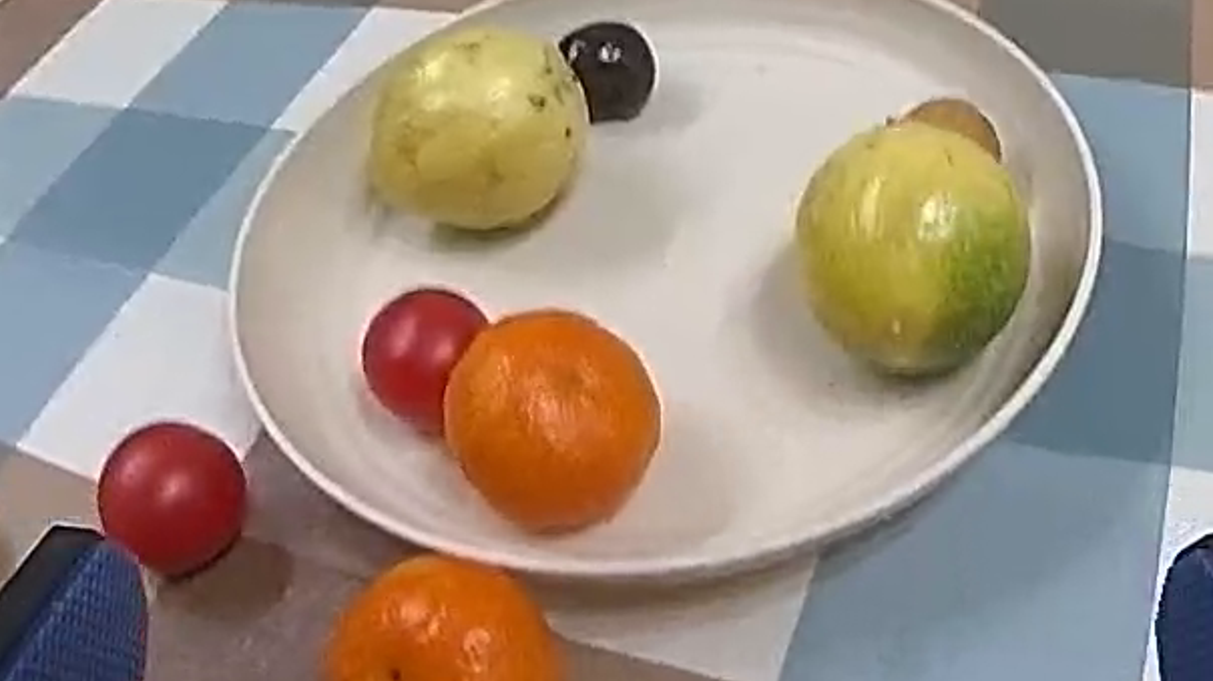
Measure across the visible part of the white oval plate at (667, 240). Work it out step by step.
Actual size ≈ 19.1 cm
Edge pixels: (231, 312), (1102, 225)
Size in the image = √((1102 − 231)² + (312 − 225)²) = 875 px
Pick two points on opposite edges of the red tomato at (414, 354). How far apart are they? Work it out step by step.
Actual size ≈ 2.7 cm
Edge pixels: (390, 410), (442, 290)
Size in the image = √((442 − 390)² + (410 − 290)²) = 131 px
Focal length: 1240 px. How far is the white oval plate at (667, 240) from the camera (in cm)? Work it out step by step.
Depth = focal length × actual size ÷ size in the image = 1240 × 19.1 ÷ 875 = 27.1 cm
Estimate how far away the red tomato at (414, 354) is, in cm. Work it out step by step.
Depth = focal length × actual size ÷ size in the image = 1240 × 2.7 ÷ 131 = 25.6 cm
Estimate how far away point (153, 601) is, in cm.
23.8
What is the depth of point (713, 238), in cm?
29.3
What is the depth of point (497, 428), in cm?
21.9
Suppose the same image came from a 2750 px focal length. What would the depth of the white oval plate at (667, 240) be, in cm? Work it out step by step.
Depth = focal length × actual size ÷ size in the image = 2750 × 19.1 ÷ 875 = 60.0 cm
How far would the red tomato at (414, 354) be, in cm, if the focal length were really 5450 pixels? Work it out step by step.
Depth = focal length × actual size ÷ size in the image = 5450 × 2.7 ÷ 131 = 112.3 cm
